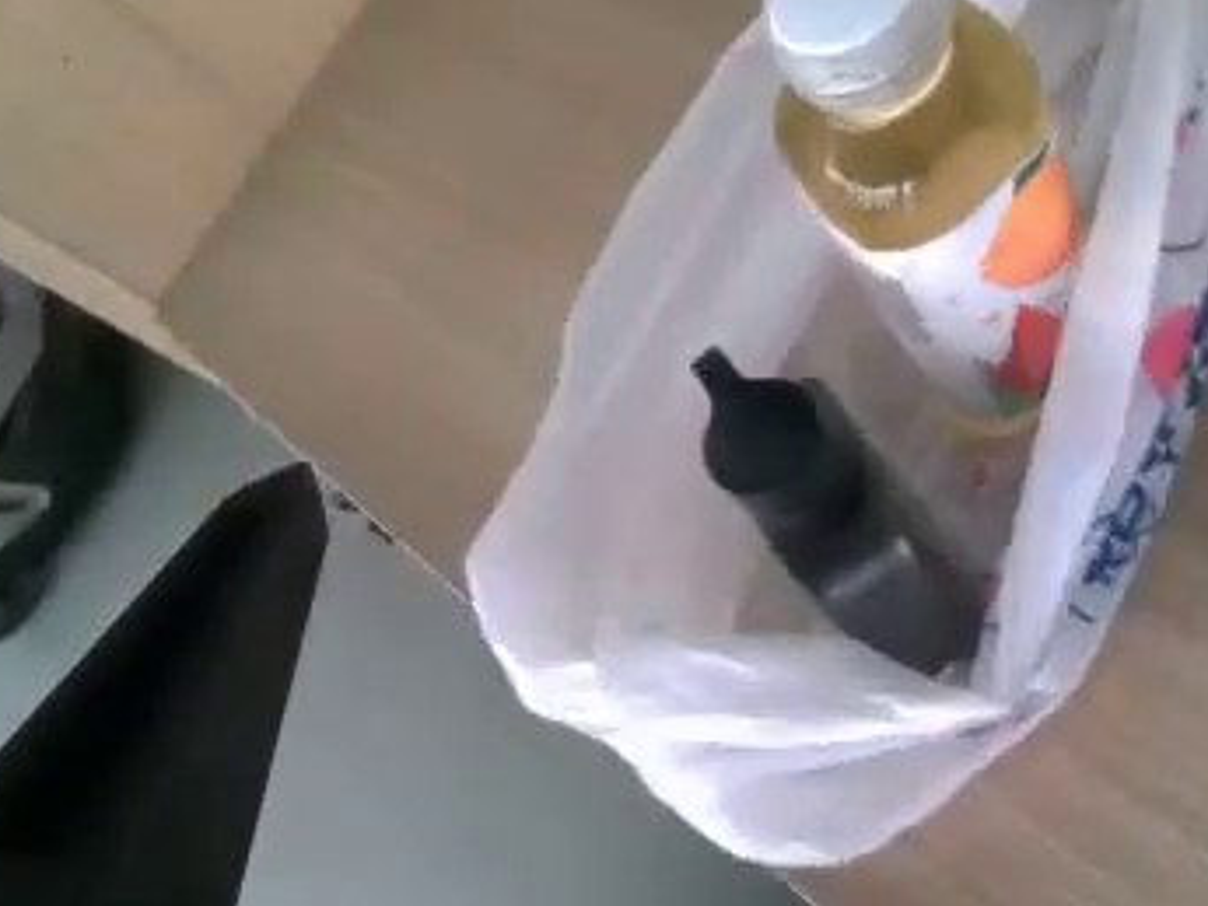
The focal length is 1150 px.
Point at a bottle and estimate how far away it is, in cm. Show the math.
Location: (912, 106)
Opposite edges: (831, 230), (1044, 95)
Size in the image = √((1044 - 831)² + (230 - 95)²) = 252 px
Physical size ≈ 6.1 cm
Distance from the camera = focal length · physical size / size in the image = 1150 · 6.1 / 252 = 27.8 cm
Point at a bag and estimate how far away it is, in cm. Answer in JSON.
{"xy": [803, 746], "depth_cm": 31.3}
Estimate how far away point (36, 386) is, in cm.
159.8
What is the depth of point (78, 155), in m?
0.57
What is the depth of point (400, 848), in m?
1.32
